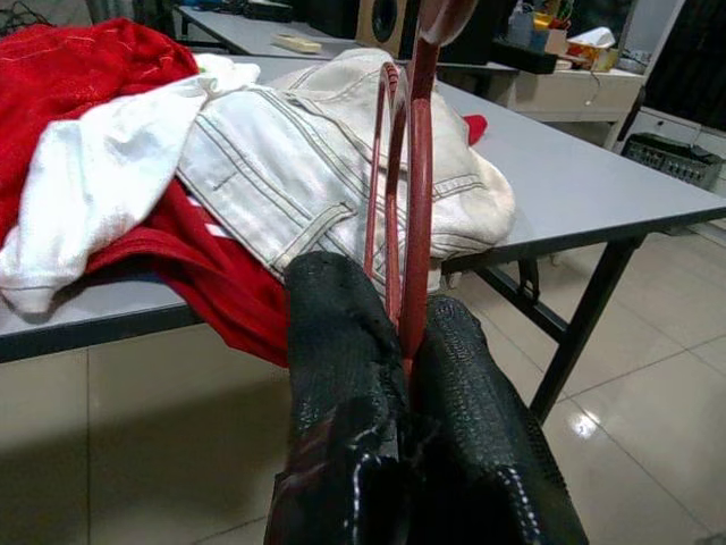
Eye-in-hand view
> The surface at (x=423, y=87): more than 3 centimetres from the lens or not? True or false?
True
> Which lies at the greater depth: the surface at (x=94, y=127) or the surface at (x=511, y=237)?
The surface at (x=511, y=237)
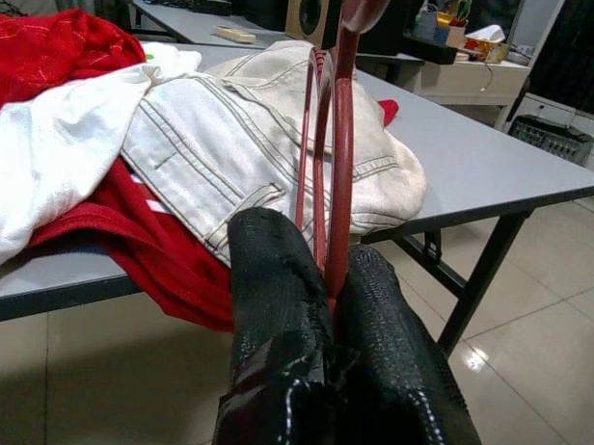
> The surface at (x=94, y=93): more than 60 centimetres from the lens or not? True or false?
False
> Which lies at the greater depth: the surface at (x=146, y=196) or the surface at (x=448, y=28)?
The surface at (x=448, y=28)
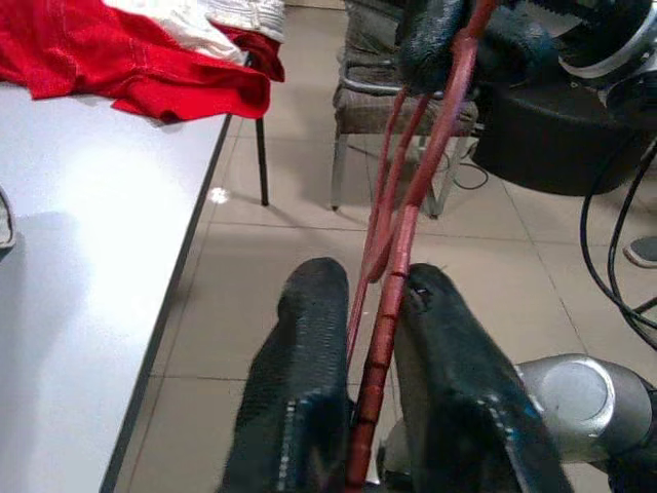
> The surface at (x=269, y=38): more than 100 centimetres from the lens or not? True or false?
False
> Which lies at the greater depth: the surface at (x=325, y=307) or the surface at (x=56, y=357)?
The surface at (x=56, y=357)
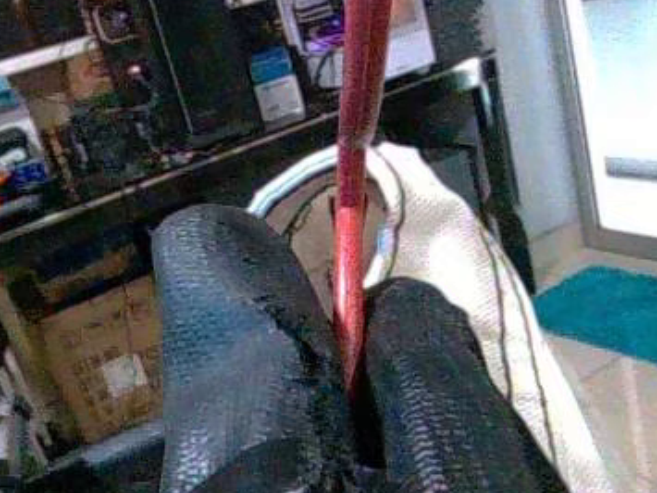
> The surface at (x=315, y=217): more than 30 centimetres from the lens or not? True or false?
False
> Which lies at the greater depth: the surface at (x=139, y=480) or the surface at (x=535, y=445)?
The surface at (x=139, y=480)
